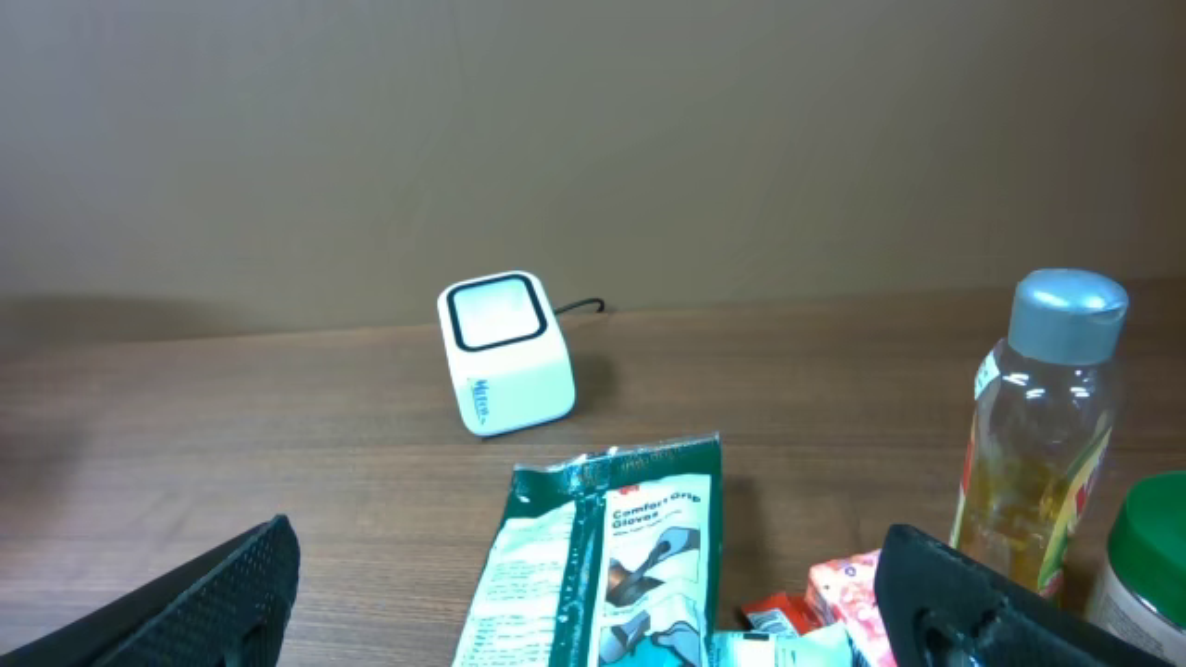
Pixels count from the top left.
teleop here, will the white scanner fit between the pads at 0.2 m open? Answer: Yes
